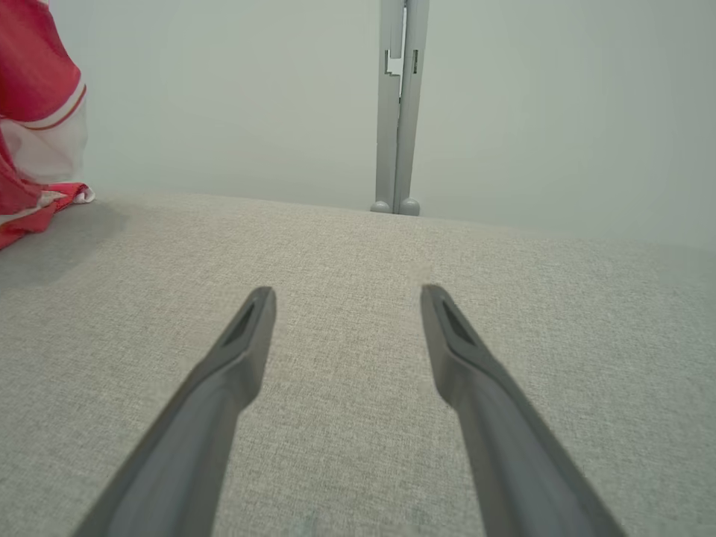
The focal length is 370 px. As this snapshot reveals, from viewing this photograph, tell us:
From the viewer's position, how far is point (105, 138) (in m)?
0.756

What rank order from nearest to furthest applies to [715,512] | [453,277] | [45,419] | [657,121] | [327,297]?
[715,512] → [45,419] → [327,297] → [453,277] → [657,121]

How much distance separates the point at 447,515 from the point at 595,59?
0.647 meters

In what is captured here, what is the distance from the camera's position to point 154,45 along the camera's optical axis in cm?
63.0

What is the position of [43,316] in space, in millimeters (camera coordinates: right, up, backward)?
(-227, -35, -246)

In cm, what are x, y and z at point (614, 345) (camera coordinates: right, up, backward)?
(16.6, -5.0, -24.4)

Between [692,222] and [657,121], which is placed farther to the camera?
[692,222]

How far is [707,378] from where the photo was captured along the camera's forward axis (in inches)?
8.86

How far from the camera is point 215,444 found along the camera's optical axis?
64 mm

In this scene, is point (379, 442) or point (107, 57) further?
point (107, 57)

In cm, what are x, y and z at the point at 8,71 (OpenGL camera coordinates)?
(-26.0, 14.7, -24.5)

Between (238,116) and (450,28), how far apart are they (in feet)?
1.289

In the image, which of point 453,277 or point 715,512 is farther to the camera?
point 453,277

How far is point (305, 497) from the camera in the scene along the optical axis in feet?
0.527

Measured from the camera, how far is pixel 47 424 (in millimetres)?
182

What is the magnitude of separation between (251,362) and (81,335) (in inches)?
8.77

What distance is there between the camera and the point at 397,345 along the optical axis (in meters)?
0.232

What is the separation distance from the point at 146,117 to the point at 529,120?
0.720 m

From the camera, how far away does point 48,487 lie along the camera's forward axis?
159mm

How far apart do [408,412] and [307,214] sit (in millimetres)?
262

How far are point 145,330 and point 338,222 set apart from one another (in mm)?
209

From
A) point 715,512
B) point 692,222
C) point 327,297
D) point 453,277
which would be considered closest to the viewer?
point 715,512

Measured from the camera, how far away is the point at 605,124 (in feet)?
1.942
